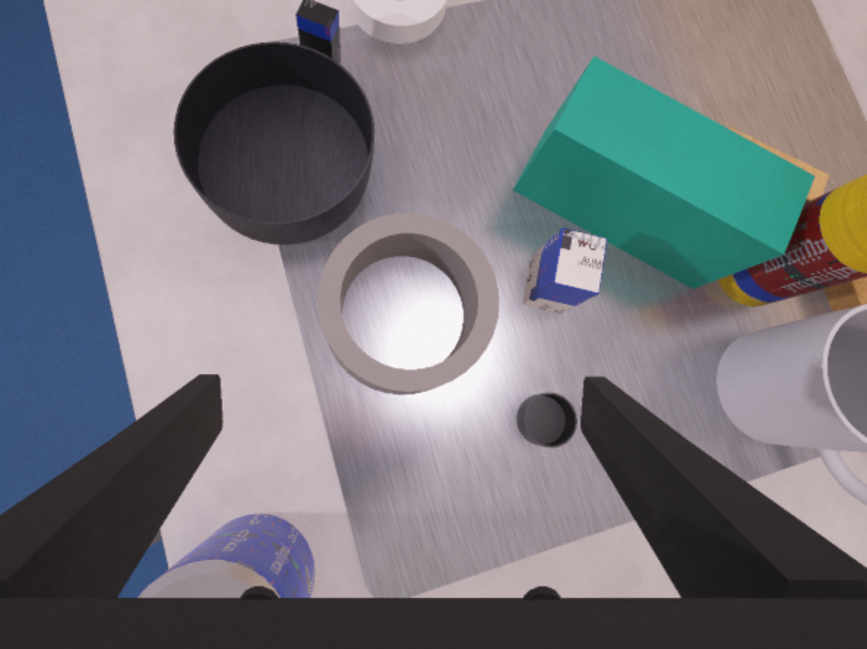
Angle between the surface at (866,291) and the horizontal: 1 deg
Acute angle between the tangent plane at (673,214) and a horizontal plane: 90 deg
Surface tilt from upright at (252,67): 2 deg
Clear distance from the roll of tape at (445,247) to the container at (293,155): 1.8 centimeters
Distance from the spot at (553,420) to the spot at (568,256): 10.6 centimeters
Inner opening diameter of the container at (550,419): 3.0 centimeters
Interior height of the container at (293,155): 4.2 centimeters
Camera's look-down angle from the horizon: 78 deg
